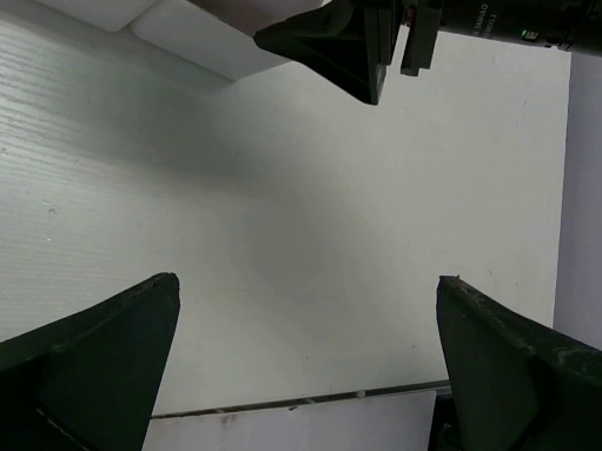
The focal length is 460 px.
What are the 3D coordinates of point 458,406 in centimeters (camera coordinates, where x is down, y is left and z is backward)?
(4.9, -4.3, -12.2)

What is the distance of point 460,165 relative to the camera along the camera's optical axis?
57.5 centimetres

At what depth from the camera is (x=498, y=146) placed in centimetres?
63.7

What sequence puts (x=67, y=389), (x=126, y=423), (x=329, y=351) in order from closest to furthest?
(x=67, y=389), (x=126, y=423), (x=329, y=351)

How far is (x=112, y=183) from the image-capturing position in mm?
313

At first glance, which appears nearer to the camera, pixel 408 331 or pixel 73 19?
pixel 73 19

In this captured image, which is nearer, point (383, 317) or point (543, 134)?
point (383, 317)

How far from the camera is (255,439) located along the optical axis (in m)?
0.379

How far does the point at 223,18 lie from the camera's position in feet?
1.191

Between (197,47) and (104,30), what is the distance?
0.193 feet

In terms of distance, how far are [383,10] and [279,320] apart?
28.6 centimetres

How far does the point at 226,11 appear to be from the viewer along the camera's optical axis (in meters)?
0.353

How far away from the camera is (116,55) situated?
1.028ft

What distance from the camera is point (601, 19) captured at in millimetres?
184

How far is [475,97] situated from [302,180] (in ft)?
1.046

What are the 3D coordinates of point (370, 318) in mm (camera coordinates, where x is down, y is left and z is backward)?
(96, -72, -472)

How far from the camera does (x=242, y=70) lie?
0.344 meters

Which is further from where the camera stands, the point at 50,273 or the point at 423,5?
the point at 50,273

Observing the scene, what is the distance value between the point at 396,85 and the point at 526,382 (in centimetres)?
45.5

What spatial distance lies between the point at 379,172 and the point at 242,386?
250mm

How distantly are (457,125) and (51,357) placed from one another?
1.849 ft

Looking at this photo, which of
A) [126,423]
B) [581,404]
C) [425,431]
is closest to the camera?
[581,404]

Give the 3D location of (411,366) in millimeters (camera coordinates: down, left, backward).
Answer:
(161, -126, -517)
